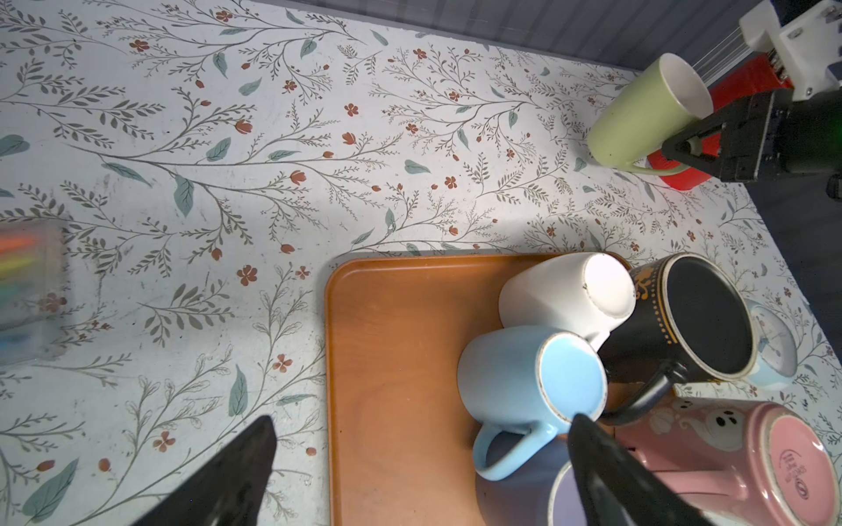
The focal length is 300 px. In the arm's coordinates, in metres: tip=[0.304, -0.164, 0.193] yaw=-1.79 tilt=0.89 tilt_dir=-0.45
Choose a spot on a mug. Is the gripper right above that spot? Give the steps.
Mug: pixel (638, 119)
Spot straight below the gripper: (363, 410)
Error right in the picture ≈ 0.281 m
Error up in the picture ≈ 0.279 m
Picture right, in the arm's axes = (cos(yaw), sin(yaw)) = (cos(-1.79), sin(-1.79)) = (-0.217, -0.976)
Picture up, in the arm's axes = (-sin(yaw), cos(yaw)) = (0.976, -0.217)
Move = error right × picture right + error up × picture up = 0.281 × (-0.217, -0.976) + 0.279 × (0.976, -0.217) = (0.211, -0.335) m
New position = tip + move = (0.304, -0.164) + (0.211, -0.335) = (0.515, -0.499) m
Distance to move = √(0.211² + (-0.335)²) = 0.396 m
Lined up (within 0.02 m)? 0.396 ≥ 0.02, so no
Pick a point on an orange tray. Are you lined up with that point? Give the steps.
Orange tray: pixel (387, 341)
Spot straight below the gripper: (363, 410)
Error right in the picture ≈ 0.018 m
Error up in the picture ≈ 0.054 m
Picture right, in the arm's axes = (cos(yaw), sin(yaw)) = (cos(-1.79), sin(-1.79)) = (-0.217, -0.976)
Picture up, in the arm's axes = (-sin(yaw), cos(yaw)) = (0.976, -0.217)
Move = error right × picture right + error up × picture up = 0.018 × (-0.217, -0.976) + 0.054 × (0.976, -0.217) = (0.049, -0.029) m
New position = tip + move = (0.304, -0.164) + (0.049, -0.029) = (0.353, -0.193) m
Distance to move = √(0.049² + (-0.029)²) = 0.057 m
Lined up (within 0.02 m)? 0.057 ≥ 0.02, so no
